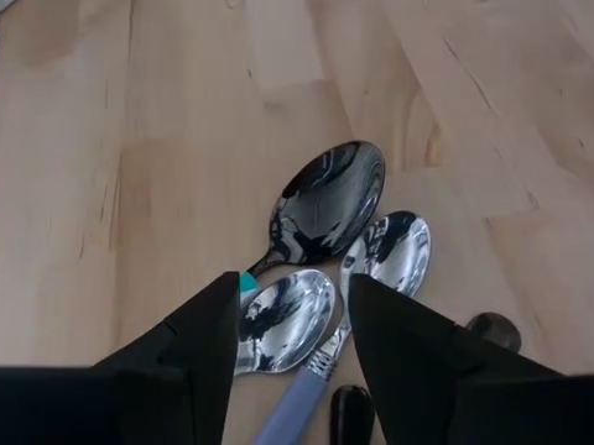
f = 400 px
I'm trying to figure out if the surface at (x=309, y=52) or the surface at (x=175, y=209) is closer to the camera. Which?
Should be the surface at (x=175, y=209).
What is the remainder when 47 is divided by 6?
The remainder is 5.
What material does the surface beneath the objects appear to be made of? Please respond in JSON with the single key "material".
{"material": "wood"}
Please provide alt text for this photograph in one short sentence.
Several spoons lie on a wooden surface in front of a black gripper.
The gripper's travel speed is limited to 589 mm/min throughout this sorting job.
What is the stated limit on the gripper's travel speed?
589 mm/min
Length of the straight line joining the dark spoon at (x=331, y=203) and the surface at (x=309, y=52), in mm?
About 126 mm apart.
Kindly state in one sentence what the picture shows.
The picture shows a group of spoons and some dark, rounded objects on a light wooden surface, with the black fingers of a gripper in the foreground.
